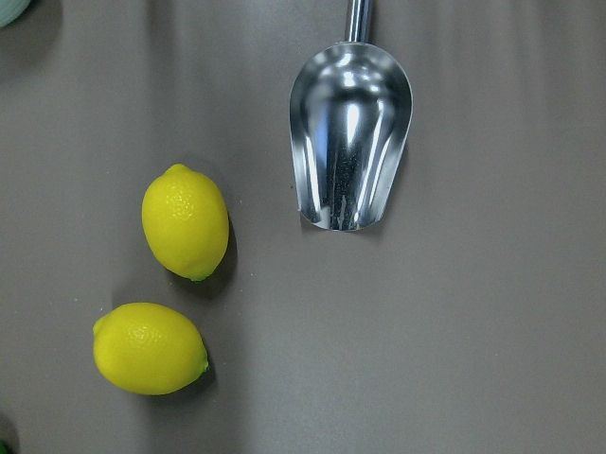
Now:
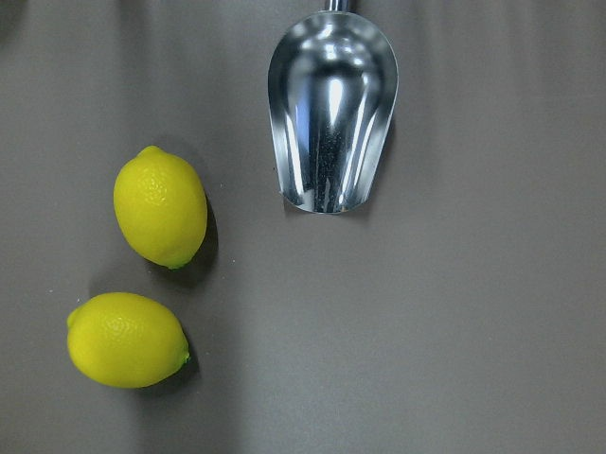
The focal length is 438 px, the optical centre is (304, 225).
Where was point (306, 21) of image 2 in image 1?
[327, 50]
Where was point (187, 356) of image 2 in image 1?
[206, 365]
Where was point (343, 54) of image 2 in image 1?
[360, 81]
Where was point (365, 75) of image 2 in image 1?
[380, 100]
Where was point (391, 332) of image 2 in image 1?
[401, 346]
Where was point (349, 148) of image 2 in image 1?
[365, 169]
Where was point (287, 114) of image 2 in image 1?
[307, 136]
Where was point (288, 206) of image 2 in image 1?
[304, 223]
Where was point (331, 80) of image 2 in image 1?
[349, 105]
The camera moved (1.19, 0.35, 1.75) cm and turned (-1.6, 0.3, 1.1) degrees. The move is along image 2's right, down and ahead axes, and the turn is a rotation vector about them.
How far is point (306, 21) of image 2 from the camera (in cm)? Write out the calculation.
Match in image 1: (327, 50)
Lens distortion: small
Without the rotation = (327, 50) rotated by (1.6, -0.3, -1.1) degrees = (321, 35)
Disparity in x = 321 - 306 = 15 px
Pixels from centre = 321 - 304 = 17 px
Depth = (focal length · move right - pixels from centre · move ahead) / disparity = (438 · 1.19 - 17 · 1.75) / 15 = (521.22 - 29.75) / 15 = 491.47 / 15 = 32.8 cm
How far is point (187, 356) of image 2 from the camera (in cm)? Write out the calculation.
Match in image 1: (206, 365)
Lens distortion: small
Without the rotation = (206, 365) rotated by (1.6, -0.3, -1.1) degrees = (207, 354)
Disparity in x = 207 - 187 = 20 px
Pixels from centre = 207 - 304 = -97 px
Depth = (focal length · move right - pixels from centre · move ahead) / disparity = (438 · 1.19 - (-97) · 1.75) / 20 = (521.22 - (-169.75)) / 20 = 690.97 / 20 = 34.5 cm
